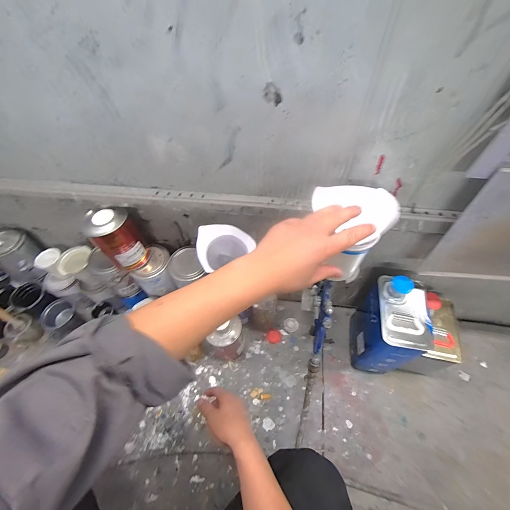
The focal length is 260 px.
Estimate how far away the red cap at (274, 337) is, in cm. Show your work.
Endpoints: (265, 336), (282, 336)
Physical size ≈ 5.2 cm
Apparent size = 282 - 265 = 17 px
Depth = focal length · physical size / apparent size = 260 · 5.2 / 17 = 79.5 cm
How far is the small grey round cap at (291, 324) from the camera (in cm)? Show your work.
Endpoints: (282, 325), (299, 325)
Physical size ≈ 5.2 cm
Apparent size = 299 - 282 = 17 px
Depth = focal length · physical size / apparent size = 260 · 5.2 / 17 = 79.5 cm
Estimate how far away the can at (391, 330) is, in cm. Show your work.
Endpoints: (383, 275), (383, 373)
Physical size ≈ 25.4 cm
Apparent size = 373 - 275 = 98 px
Depth = focal length · physical size / apparent size = 260 · 25.4 / 98 = 67.4 cm
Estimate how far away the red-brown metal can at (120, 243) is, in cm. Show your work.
Endpoints: (98, 209), (136, 269)
Physical size ≈ 17.1 cm
Apparent size = √((136 - 98)² + (269 - 209)²) = 71 px
Depth = focal length · physical size / apparent size = 260 · 17.1 / 71 = 62.6 cm
